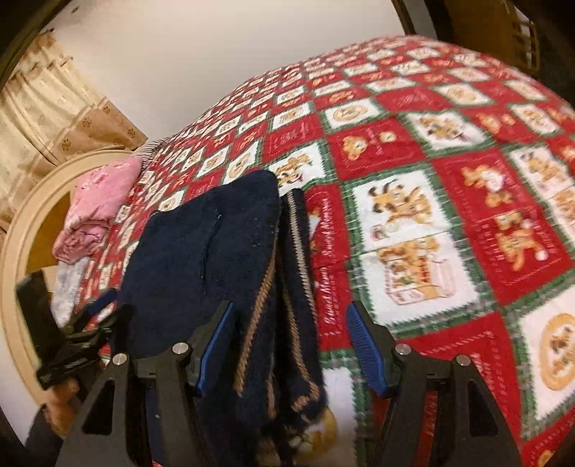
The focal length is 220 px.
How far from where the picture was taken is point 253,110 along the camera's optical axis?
517 mm

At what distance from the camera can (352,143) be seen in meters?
0.223

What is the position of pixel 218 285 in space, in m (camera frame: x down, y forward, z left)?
(0.027, 0.147, 0.050)

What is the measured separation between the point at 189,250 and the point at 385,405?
19.1 centimetres

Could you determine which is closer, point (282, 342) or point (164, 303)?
point (282, 342)

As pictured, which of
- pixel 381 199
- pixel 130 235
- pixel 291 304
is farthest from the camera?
pixel 130 235

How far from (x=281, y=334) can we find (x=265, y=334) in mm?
21

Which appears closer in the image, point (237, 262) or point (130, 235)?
point (237, 262)

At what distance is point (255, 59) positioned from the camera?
51.52 inches

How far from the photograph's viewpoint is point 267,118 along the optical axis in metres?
0.410

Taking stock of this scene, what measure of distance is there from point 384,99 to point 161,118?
1875 millimetres

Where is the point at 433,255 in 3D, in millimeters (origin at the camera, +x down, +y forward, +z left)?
(6, 130, -100)

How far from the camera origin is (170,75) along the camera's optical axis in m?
1.176

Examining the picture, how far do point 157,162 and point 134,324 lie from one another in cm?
85.7

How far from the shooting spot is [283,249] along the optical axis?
0.169 metres

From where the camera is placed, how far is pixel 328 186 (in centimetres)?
20.5

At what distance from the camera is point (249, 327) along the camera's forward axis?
0.116m
